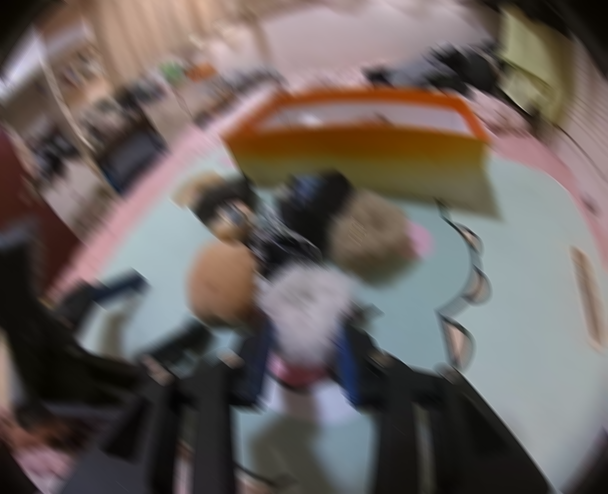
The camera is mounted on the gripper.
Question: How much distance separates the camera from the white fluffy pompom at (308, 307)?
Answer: 11 cm

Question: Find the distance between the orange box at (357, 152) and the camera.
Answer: 17 cm

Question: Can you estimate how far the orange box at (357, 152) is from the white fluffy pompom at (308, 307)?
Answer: 13 cm

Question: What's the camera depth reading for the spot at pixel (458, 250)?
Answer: 14 cm

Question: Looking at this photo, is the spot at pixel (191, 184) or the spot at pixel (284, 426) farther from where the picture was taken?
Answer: The spot at pixel (191, 184)

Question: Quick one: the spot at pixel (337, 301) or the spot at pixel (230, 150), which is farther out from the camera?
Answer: The spot at pixel (230, 150)

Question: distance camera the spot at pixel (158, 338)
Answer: 15 cm

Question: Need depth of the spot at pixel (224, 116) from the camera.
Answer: 44 cm

